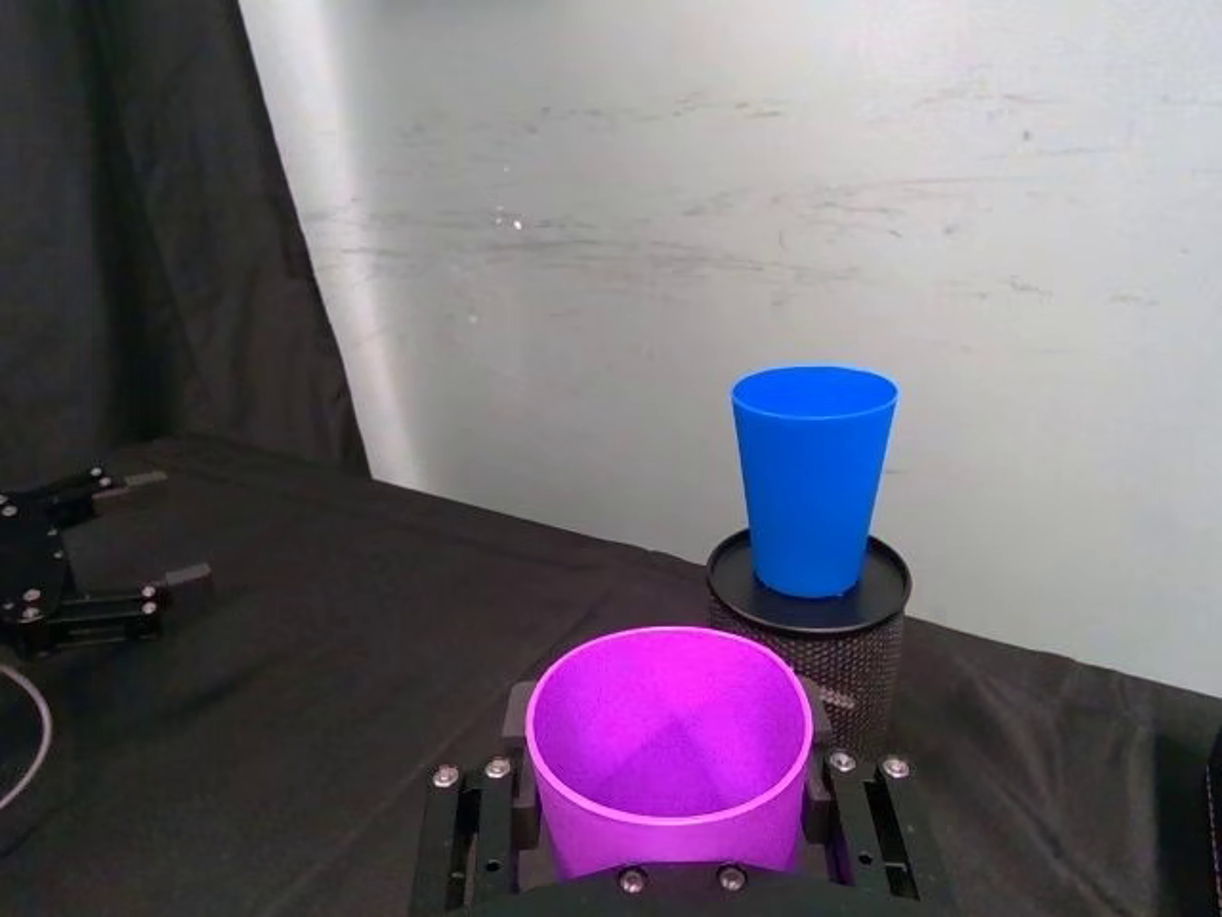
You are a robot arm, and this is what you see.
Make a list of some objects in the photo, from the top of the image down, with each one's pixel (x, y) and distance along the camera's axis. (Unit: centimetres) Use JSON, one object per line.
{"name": "blue cup", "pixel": [812, 442], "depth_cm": 26.6}
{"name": "black mesh container", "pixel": [848, 644], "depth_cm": 28.3}

